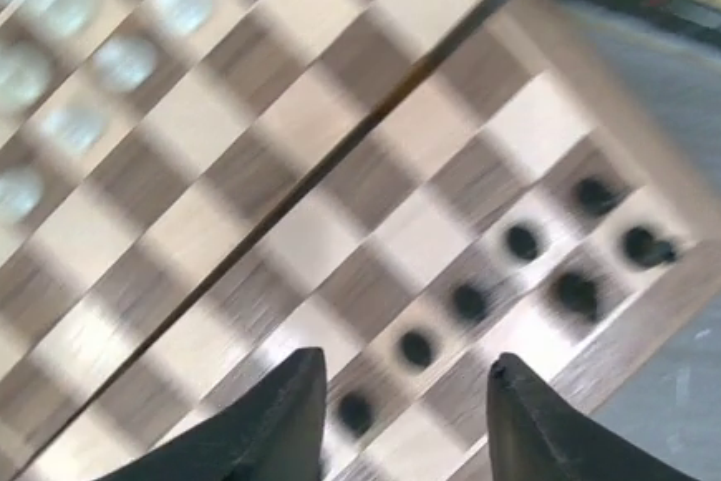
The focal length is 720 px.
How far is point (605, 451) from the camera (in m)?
0.091
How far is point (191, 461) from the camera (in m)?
0.088
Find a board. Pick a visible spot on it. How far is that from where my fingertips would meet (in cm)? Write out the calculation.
Where the fingertips would meet: at (401, 368), depth ≈ 14.9 cm
Board: at (514, 229), depth ≈ 28.0 cm
Ahead = object depth - fingertip depth = 28.0 - 14.9 = 13.1 cm
Right of the fingertips ≈ 4.1 cm
Down from the fingertips ≈ -3.8 cm
Distance = √(ahead² + right² + down²) = √(13.1² + 4.1² + (-3.8)²) = 14.2 cm
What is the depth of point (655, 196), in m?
0.284
